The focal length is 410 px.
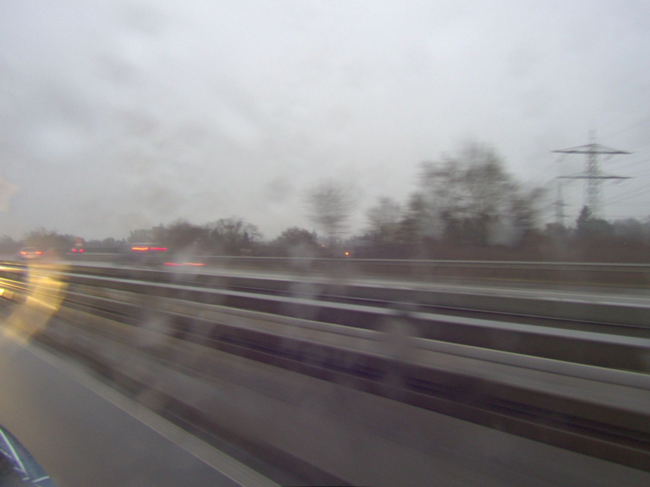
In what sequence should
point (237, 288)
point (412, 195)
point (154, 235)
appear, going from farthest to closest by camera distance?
point (412, 195) → point (237, 288) → point (154, 235)

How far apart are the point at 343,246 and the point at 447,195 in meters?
16.0

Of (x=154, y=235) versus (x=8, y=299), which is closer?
(x=154, y=235)

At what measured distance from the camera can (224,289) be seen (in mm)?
7385

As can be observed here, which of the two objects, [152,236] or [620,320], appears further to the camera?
[620,320]

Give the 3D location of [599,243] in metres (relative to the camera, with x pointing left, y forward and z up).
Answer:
(-11.88, 17.38, -0.02)

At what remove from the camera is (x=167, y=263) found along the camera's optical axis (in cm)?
2349

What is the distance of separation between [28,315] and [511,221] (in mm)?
37123

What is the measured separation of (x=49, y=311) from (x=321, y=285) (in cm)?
743

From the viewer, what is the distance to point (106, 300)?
1073cm

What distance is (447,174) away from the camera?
3734 cm

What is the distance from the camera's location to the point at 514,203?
34825mm

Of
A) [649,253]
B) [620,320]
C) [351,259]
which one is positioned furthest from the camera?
[351,259]

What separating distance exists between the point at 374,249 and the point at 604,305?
21030 millimetres

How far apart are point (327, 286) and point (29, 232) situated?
3.14m

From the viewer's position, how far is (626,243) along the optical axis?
16899mm

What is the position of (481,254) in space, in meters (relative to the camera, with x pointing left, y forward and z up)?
(-8.02, 20.67, -0.56)

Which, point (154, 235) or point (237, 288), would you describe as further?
point (237, 288)

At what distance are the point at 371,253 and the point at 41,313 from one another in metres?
18.0

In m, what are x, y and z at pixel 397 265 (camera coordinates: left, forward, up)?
(-3.59, 19.94, -1.06)

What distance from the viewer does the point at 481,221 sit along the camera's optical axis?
37350 millimetres

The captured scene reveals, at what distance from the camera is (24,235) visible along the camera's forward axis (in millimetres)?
3458

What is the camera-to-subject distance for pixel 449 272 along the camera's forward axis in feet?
60.3
